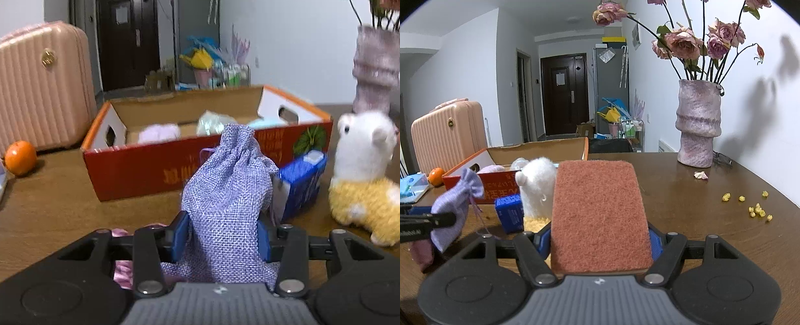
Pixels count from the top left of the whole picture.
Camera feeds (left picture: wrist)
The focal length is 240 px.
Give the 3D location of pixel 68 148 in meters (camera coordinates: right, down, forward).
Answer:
(-0.260, -0.026, 0.428)

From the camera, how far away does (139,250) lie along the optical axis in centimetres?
8.4

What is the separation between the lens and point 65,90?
0.364m

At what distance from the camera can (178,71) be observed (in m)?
2.905

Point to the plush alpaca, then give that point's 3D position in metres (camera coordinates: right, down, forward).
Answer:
(366, 180), at (0.153, 0.018, 0.186)

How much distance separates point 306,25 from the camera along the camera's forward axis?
1023mm

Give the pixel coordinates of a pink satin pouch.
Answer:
(122, 267)

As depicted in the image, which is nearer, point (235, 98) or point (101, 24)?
point (235, 98)

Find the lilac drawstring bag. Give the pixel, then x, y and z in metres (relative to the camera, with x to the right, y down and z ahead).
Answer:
(226, 199), at (0.016, 0.023, 0.147)

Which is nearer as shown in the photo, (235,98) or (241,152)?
(241,152)

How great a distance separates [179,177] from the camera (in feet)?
0.935

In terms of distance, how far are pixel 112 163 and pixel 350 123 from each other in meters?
0.248

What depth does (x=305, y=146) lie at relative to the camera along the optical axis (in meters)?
0.306

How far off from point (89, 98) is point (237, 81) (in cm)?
160.0

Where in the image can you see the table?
(54, 209)

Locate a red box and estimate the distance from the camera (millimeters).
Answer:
(145,173), 272 millimeters

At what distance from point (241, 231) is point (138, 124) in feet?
1.261

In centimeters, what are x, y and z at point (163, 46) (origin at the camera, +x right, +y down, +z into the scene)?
(-74.1, -220.1, 424.2)

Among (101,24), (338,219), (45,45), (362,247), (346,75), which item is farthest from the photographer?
(101,24)

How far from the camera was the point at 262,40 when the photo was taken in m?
1.572

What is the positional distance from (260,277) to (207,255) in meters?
0.034

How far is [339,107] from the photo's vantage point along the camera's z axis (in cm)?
57.3
